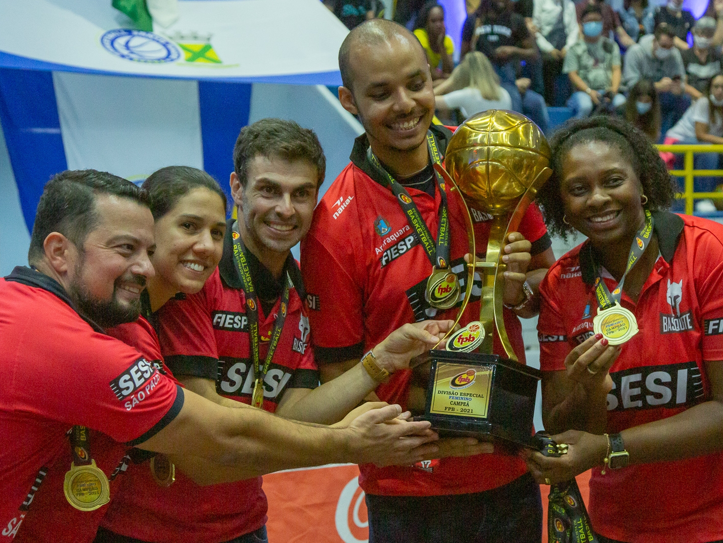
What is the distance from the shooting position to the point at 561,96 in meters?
10.5

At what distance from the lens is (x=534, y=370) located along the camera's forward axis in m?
2.49

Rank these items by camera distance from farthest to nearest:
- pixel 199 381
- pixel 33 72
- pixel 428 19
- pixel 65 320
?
pixel 428 19 > pixel 33 72 > pixel 199 381 > pixel 65 320

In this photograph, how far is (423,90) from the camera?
8.57 ft

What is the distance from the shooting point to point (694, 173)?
27.1ft

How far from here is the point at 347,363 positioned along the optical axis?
272 cm

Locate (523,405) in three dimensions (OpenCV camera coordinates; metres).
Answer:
(0.51, 0.42, 2.42)

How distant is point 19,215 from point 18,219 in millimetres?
47

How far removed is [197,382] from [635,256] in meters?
1.47

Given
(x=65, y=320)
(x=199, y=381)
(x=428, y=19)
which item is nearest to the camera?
(x=65, y=320)

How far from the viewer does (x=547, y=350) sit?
2686 millimetres

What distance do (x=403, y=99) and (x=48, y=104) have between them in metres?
6.48

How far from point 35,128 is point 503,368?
23.0 feet

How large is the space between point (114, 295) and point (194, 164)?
6.63m

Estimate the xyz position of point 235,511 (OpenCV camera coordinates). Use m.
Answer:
(-0.44, 0.84, 2.67)

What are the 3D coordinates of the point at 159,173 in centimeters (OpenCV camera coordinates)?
(-70, -34, 264)

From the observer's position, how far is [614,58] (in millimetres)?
10549

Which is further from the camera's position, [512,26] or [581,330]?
[512,26]

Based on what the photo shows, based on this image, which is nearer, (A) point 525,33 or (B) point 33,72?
(B) point 33,72

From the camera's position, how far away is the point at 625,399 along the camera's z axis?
2.50 m

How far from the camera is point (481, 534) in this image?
103 inches

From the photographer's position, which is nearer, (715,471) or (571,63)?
(715,471)

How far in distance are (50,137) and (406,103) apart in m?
6.46
